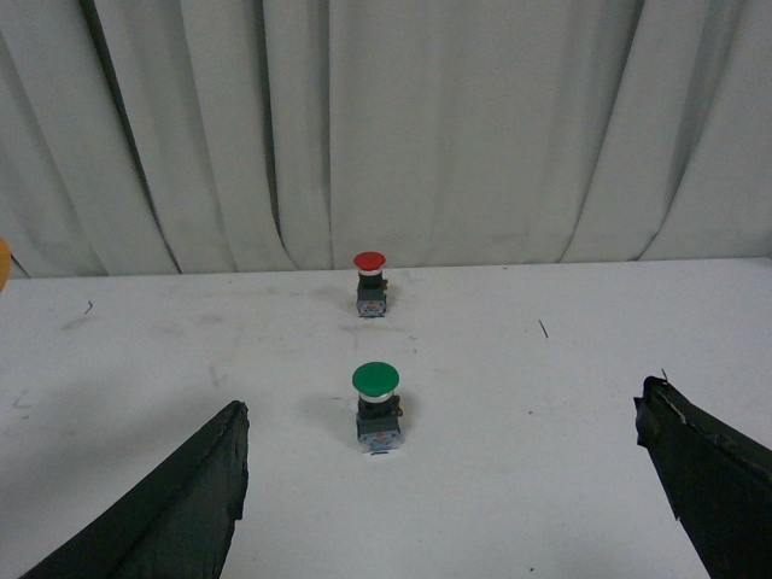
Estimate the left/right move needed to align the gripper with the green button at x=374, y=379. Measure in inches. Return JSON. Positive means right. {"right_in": -0.7}
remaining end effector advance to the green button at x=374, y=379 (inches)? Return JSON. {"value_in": 9.1}
